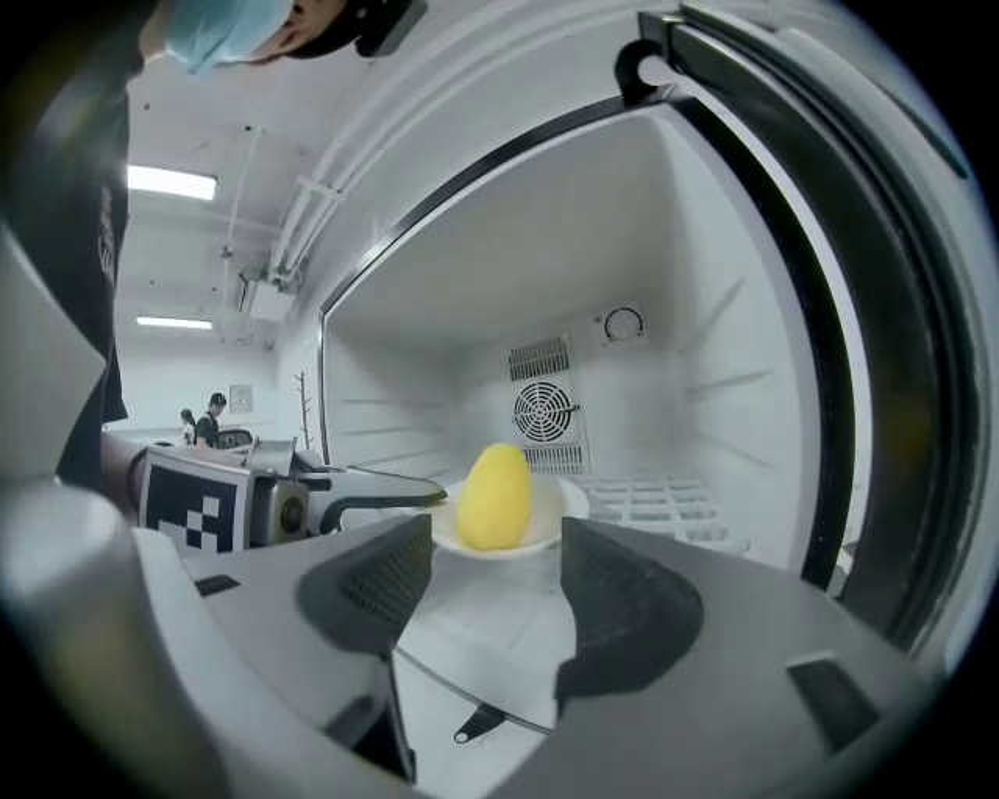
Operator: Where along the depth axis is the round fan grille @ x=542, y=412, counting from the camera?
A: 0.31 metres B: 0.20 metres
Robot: A
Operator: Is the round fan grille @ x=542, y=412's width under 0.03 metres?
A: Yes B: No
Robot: B
